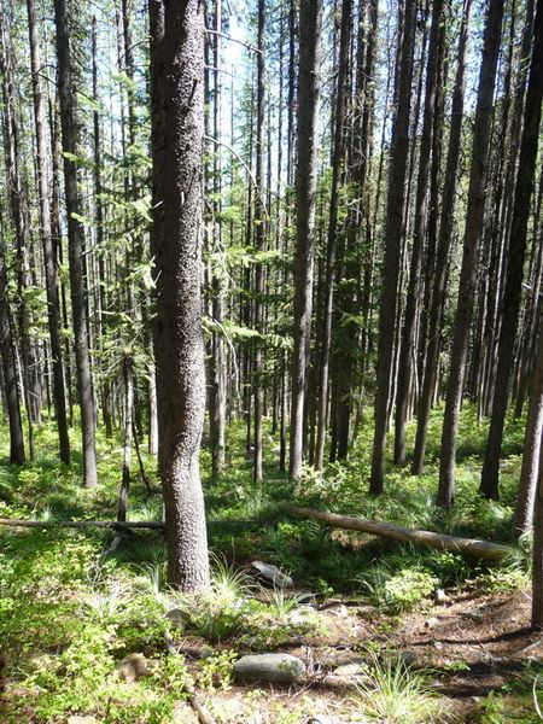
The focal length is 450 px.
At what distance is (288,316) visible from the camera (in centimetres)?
1301

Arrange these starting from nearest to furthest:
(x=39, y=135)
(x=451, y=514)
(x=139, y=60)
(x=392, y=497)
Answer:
(x=451, y=514), (x=392, y=497), (x=39, y=135), (x=139, y=60)

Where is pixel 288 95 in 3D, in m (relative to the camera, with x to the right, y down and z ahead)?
(0.60, -9.17, 15.37)

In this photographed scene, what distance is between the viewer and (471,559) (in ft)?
20.4

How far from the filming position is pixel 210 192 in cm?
983

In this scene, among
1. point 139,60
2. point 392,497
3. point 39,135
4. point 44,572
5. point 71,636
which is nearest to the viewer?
point 71,636

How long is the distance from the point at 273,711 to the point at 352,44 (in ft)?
52.0

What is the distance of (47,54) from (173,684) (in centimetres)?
2229

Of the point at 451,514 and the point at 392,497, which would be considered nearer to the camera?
the point at 451,514

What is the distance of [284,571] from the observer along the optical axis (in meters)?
6.41

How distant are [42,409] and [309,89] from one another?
107 feet

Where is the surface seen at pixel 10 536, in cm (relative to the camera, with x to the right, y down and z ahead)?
(-383, 256, 654)

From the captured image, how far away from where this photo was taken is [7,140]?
45.4ft

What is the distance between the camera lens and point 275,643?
4.38 m

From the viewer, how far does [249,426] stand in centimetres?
2142

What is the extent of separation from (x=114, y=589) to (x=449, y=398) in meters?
6.08

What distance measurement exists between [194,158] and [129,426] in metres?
5.33

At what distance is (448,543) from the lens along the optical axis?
6262 mm

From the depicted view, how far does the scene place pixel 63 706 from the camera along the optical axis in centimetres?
292

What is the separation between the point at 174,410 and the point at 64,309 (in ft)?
52.8

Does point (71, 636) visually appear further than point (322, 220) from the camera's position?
No

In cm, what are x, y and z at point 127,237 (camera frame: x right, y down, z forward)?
(-266, -230, 822)
